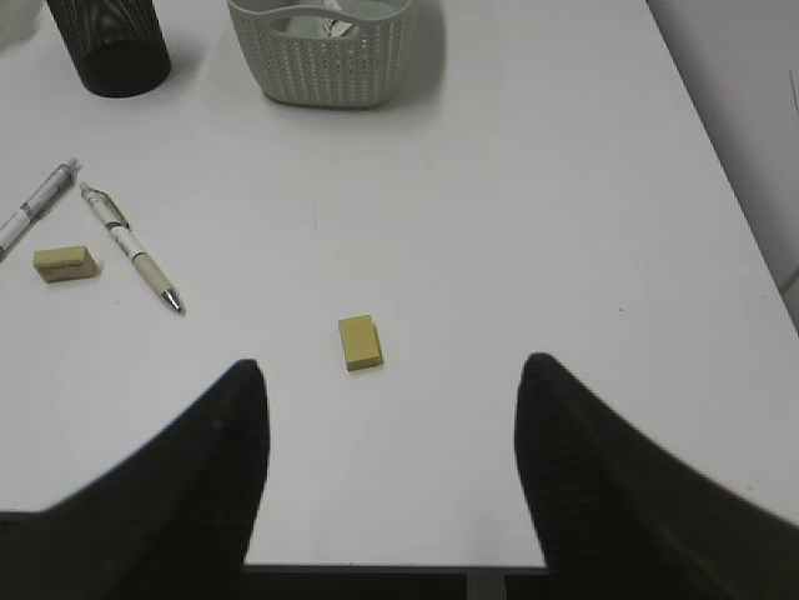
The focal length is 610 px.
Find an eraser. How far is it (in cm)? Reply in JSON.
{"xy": [360, 343], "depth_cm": 37.5}
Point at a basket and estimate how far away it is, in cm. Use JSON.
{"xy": [331, 69], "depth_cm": 48.8}
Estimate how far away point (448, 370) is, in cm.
37.6
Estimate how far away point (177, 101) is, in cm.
53.1
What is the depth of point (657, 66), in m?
0.570
